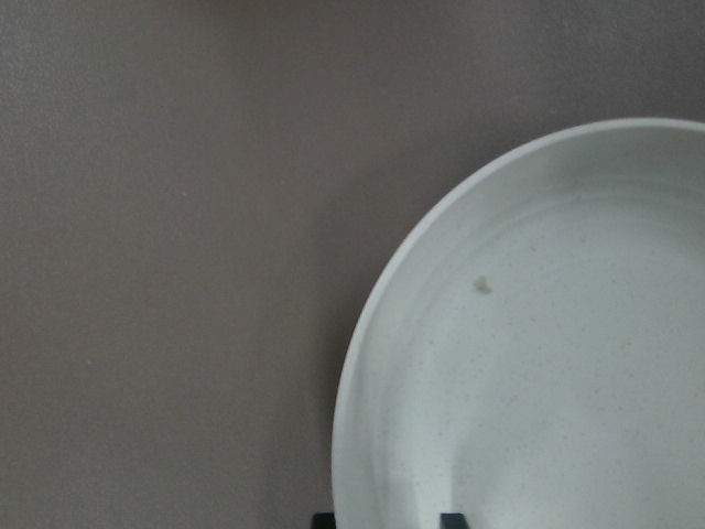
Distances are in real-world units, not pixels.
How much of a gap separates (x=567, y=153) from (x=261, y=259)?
104mm

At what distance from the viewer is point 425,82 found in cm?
18.4

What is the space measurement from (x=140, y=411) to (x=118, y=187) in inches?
2.92

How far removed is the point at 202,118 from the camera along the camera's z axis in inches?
6.95

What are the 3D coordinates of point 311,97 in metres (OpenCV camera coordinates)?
(-0.015, -0.060, 0.180)

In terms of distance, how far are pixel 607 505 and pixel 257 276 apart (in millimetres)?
139

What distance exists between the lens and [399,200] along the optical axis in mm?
179

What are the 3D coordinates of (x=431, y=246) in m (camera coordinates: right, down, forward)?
(0.024, -0.007, 0.158)

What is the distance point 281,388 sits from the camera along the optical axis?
0.556 feet

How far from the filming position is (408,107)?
0.598ft

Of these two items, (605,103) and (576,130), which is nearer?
(576,130)

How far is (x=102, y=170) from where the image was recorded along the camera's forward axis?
172mm

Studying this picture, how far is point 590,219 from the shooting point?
0.583 ft

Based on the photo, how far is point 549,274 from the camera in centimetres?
17.6

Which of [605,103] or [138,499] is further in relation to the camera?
[605,103]

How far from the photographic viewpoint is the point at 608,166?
168 mm

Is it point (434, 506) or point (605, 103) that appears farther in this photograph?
point (605, 103)

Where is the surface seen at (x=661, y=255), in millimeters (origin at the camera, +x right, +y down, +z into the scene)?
(108, -4, 179)

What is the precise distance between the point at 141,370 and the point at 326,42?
0.424 ft

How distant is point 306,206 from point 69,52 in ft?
0.319

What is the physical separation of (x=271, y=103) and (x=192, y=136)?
1.16 inches
